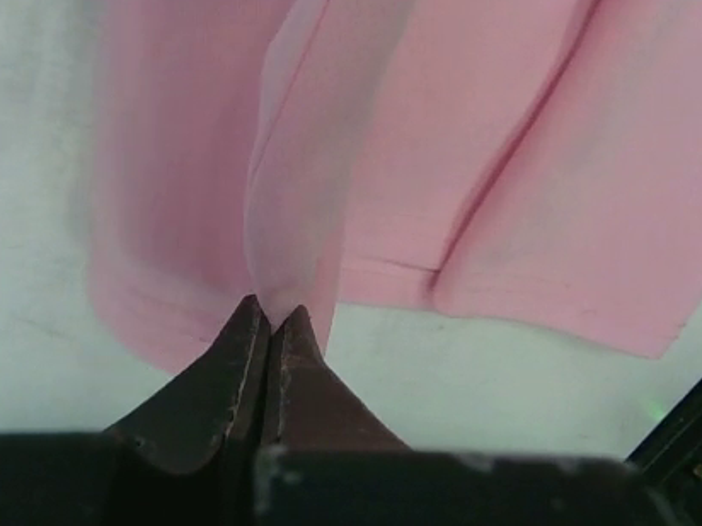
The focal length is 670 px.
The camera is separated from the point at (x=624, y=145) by 22.4 centimetres.
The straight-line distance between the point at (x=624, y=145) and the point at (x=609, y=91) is 2.3 centimetres.
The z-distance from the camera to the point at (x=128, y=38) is 15.8 centimetres.
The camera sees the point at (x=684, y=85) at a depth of 21.5 centimetres.
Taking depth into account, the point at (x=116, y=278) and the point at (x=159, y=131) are 5.1 centimetres apart.
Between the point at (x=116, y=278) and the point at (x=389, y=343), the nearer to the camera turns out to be the point at (x=116, y=278).
